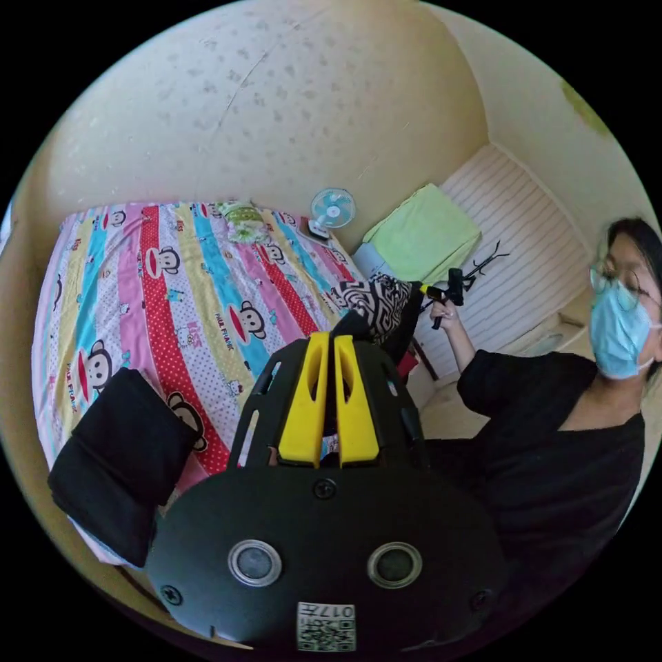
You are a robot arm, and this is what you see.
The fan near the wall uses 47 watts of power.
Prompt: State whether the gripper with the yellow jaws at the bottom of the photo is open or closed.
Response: The gripper is nearly closed, with only a narrow gap between its jaws.

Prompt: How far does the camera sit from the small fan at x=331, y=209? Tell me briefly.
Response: Estimated at 50.5 in.

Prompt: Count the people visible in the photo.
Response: One person

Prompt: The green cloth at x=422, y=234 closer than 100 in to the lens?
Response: yes

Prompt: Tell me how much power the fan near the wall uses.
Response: 47 watts

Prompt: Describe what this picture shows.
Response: A fisheye view of a bedroom shows a bed with a colorful striped monkey-print cover, a small fan, a green cloth, and a masked person in black holding up a patterned black-and-white fabric with a gripper.

